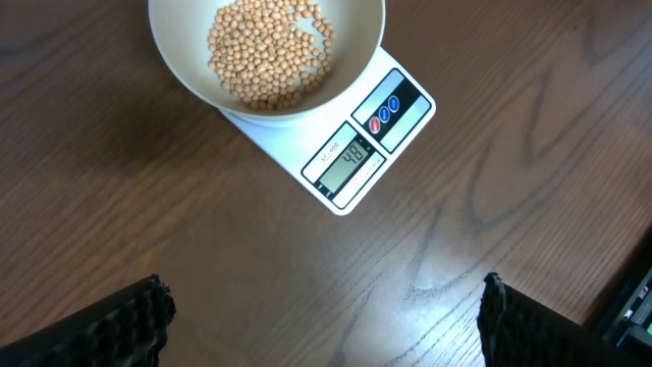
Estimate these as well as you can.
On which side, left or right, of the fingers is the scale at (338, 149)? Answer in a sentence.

Relative to the end effector, the scale falls on the right.

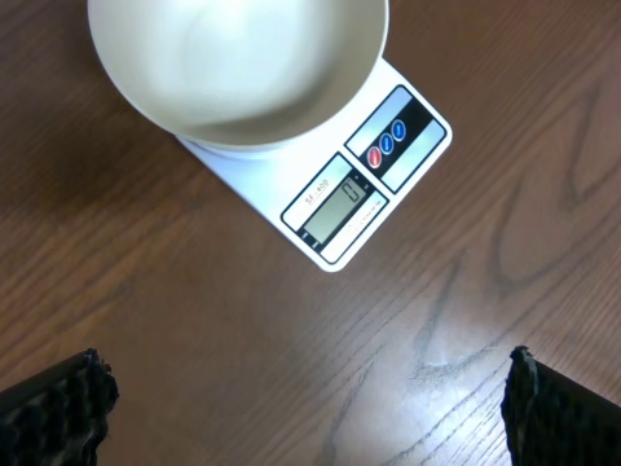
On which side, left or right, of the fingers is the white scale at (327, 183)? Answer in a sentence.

Relative to the end effector, the white scale falls on the right.

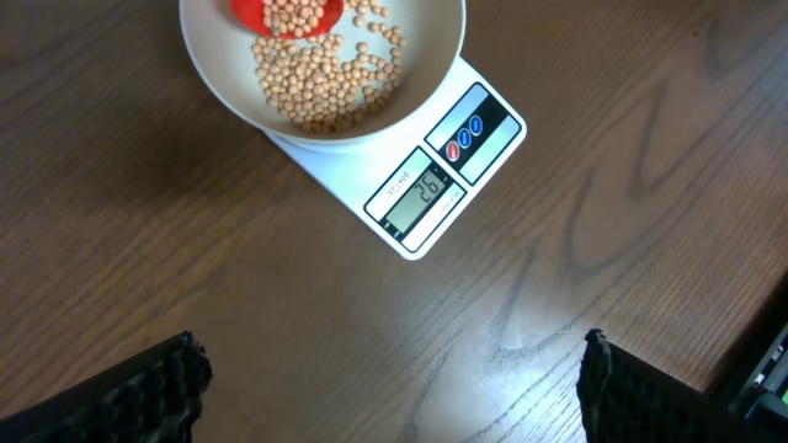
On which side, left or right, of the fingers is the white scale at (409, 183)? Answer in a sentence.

Relative to the end effector, the white scale falls on the right.

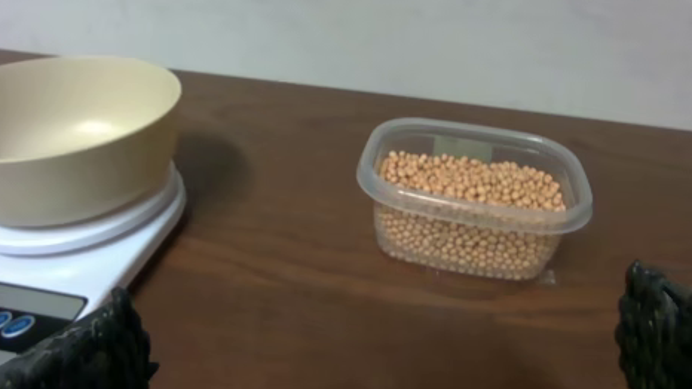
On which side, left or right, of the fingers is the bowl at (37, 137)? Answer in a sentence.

Relative to the end effector, the bowl at (37, 137) falls on the left.

